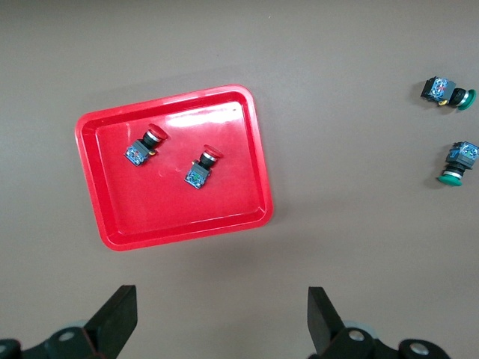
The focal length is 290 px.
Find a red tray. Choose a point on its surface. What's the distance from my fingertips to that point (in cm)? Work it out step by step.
Where the fingertips would meet: pixel (223, 292), depth ≈ 16.4 cm
Red tray: pixel (145, 205), depth ≈ 57.0 cm
Ahead = object depth - fingertip depth = 57.0 - 16.4 = 40.6 cm
Right of the fingertips ≈ -17.9 cm
Down from the fingertips ≈ -1.8 cm
Total distance = sqrt(ahead^2 + right^2 + down^2) = sqrt(40.6^2 + (-17.9)^2 + (-1.8)^2) = 44.4 cm
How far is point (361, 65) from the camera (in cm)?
53.3
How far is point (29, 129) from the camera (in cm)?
55.7
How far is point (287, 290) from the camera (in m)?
0.586
